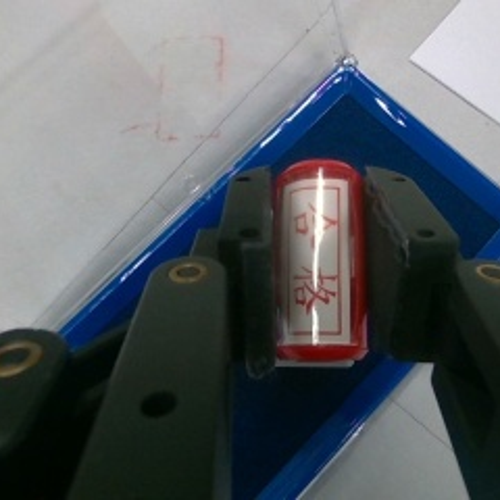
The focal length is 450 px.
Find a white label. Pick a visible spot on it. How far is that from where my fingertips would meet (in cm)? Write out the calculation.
Where the fingertips would meet: at (305, 230), depth ≈ 10.8 cm
White label: at (319, 259), depth ≈ 10.3 cm
Forward = object depth − fingertip depth = 10.3 − 10.8 = -0.5 cm
Right of the fingertips ≈ 0.3 cm
Down from the fingertips ≈ 0.7 cm
Total distance = √(forward² + right² + down²) = √((-0.5)² + 0.3² + 0.7²) = 0.9 cm
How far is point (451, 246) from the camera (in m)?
0.082
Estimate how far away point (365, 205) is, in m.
0.111
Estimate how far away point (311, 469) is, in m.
0.128
